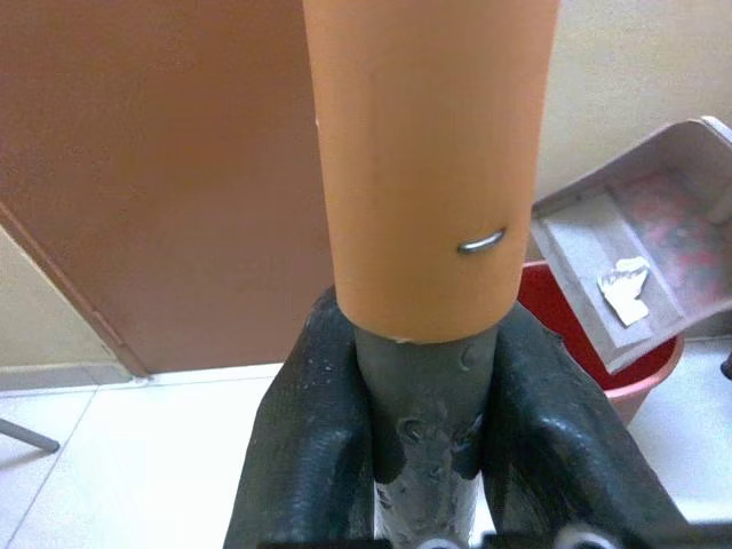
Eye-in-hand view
the spot at (647, 114) to the spot at (539, 371) depth separation: 600 mm
the spot at (589, 286) to the spot at (299, 408) depth separation: 614 mm
the spot at (5, 493) to the spot at (380, 301) depth separation: 884 mm
Distance (the spot at (380, 301), the spot at (589, 286)): 695 mm
estimated depth of the spot at (577, 240): 706 mm
